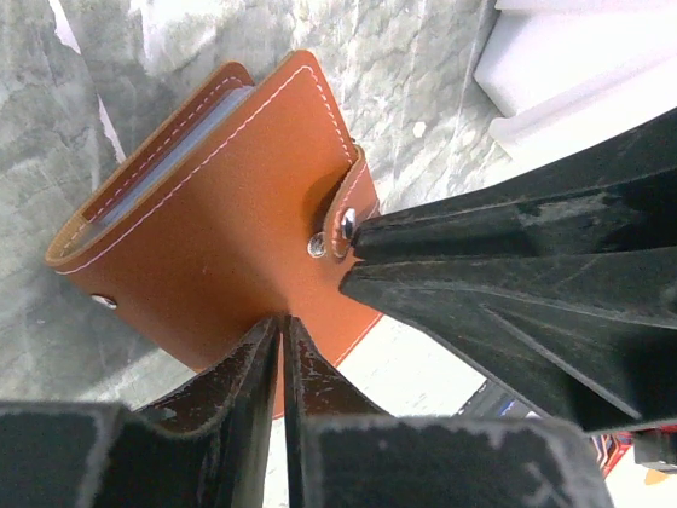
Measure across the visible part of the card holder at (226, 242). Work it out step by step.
Actual size ~ 7.9 cm
Opposite edges: (155, 341), (351, 139)
Size in pixels = sqrt((351 - 155)**2 + (341 - 139)**2) = 281 px
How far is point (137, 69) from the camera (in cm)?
11.2
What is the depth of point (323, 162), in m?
0.133
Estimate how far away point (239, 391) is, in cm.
8.4
